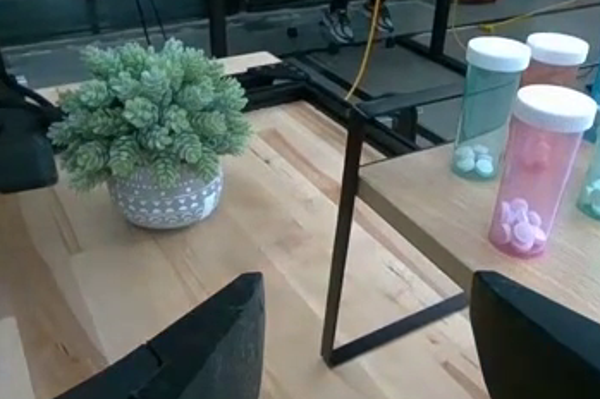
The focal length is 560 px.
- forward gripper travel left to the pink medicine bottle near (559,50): 6.1 inches.
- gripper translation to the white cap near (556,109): Right: 2.5 inches, then up: 0.8 inches, then forward: 3.3 inches.
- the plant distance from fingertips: 12.5 inches.
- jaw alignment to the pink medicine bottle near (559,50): Right: 3.6 inches, then up: 1.2 inches.
